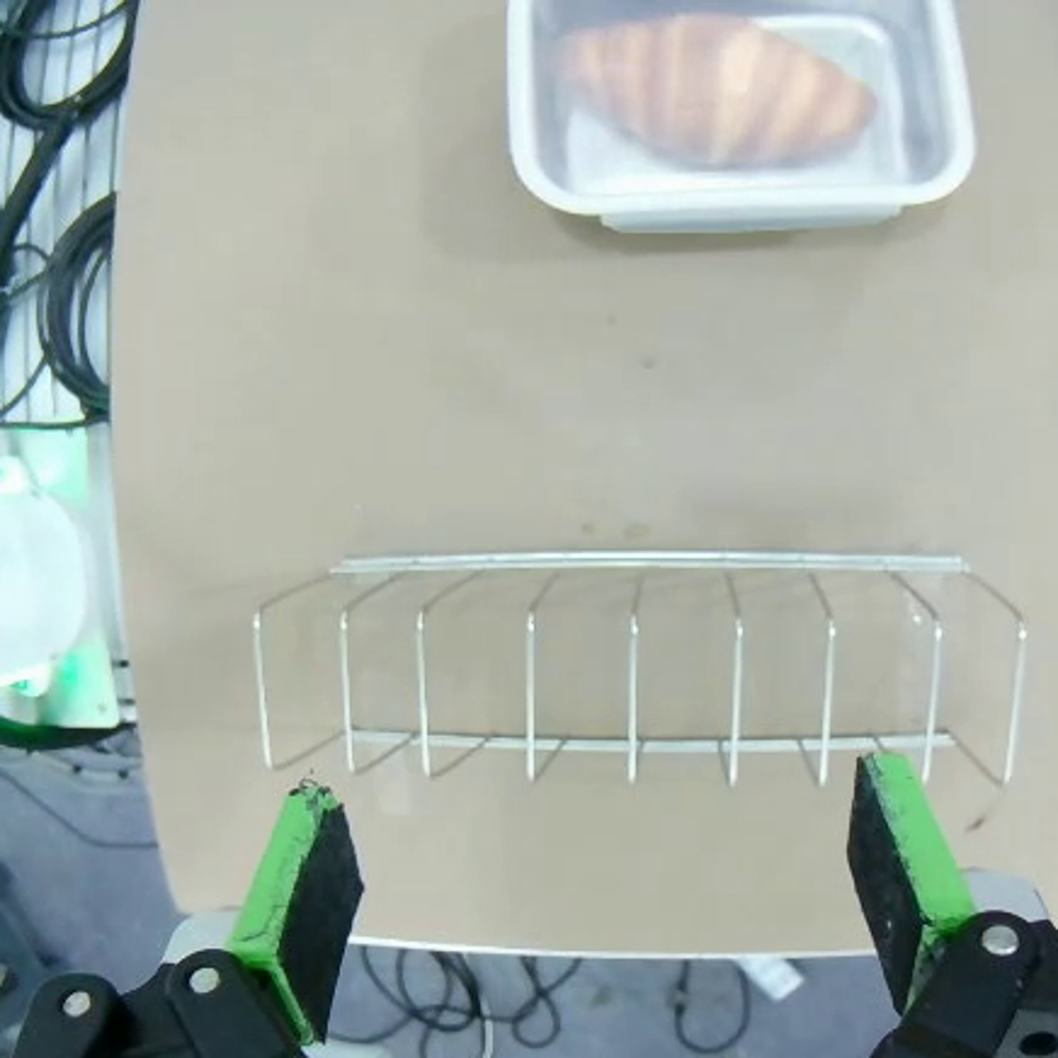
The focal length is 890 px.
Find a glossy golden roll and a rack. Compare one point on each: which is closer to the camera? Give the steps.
Glossy golden roll: pixel (714, 90), depth ≈ 33.1 cm
Rack: pixel (661, 656), depth ≈ 41.6 cm
Compare the depths: 33.1 < 41.6
Closer to the camera: glossy golden roll
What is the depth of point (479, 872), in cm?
44.1
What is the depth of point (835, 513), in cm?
40.0
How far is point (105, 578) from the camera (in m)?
0.577
